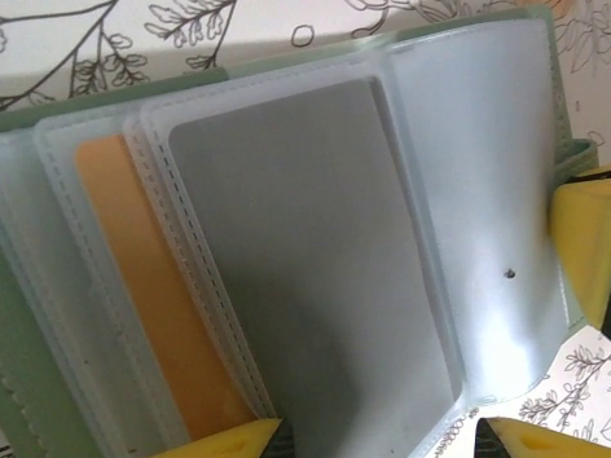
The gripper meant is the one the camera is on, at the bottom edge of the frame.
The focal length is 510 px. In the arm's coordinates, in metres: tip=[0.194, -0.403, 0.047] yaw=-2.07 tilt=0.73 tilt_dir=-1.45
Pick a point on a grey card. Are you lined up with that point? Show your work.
Grey card: at (308, 282)
Going straight down, the gripper lands at: (333, 412)
Offset right in the picture ≈ -0.006 m
Offset up in the picture ≈ 0.029 m
Picture right, in the arm's axes = (cos(yaw), sin(yaw)) = (cos(-2.07), sin(-2.07)) = (-0.479, -0.878)
Picture up, in the arm's axes = (-sin(yaw), cos(yaw)) = (0.878, -0.479)
Move = offset right × picture right + offset up × picture up = -0.006 × (-0.479, -0.878) + 0.029 × (0.878, -0.479) = (0.028, -0.009) m
Target = tip + move = (0.194, -0.403) + (0.028, -0.009) = (0.222, -0.412) m
Length of the move = √(0.028² + (-0.009)²) = 0.029 m
Lined up (within 0.02 m)? 0.029 ≥ 0.02, so no
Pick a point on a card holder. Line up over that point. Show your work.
Card holder: at (9, 373)
Going straight down, the gripper lands at: (333, 412)
Offset right in the picture ≈ -0.057 m
Offset up in the picture ≈ 0.016 m
Picture right, in the arm's axes = (cos(yaw), sin(yaw)) = (cos(-2.07), sin(-2.07)) = (-0.479, -0.878)
Picture up, in the arm's axes = (-sin(yaw), cos(yaw)) = (0.878, -0.479)
Move = offset right × picture right + offset up × picture up = -0.057 × (-0.479, -0.878) + 0.016 × (0.878, -0.479) = (0.041, 0.042) m
Target = tip + move = (0.194, -0.403) + (0.041, 0.042) = (0.235, -0.361) m
Length of the move = √(0.041² + 0.042²) = 0.059 m
Lined up before moving (within 0.02 m)? 0.059 ≥ 0.02, so no
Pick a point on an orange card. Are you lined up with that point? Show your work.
Orange card: at (153, 321)
Going straight down, the gripper lands at: (333, 412)
Offset right in the picture ≈ -0.036 m
Offset up in the picture ≈ 0.024 m
Picture right, in the arm's axes = (cos(yaw), sin(yaw)) = (cos(-2.07), sin(-2.07)) = (-0.479, -0.878)
Picture up, in the arm's axes = (-sin(yaw), cos(yaw)) = (0.878, -0.479)
Move = offset right × picture right + offset up × picture up = -0.036 × (-0.479, -0.878) + 0.024 × (0.878, -0.479) = (0.038, 0.020) m
Target = tip + move = (0.194, -0.403) + (0.038, 0.020) = (0.232, -0.383) m
Length of the move = √(0.038² + 0.020²) = 0.043 m
Lined up (within 0.02 m)? 0.043 ≥ 0.02, so no
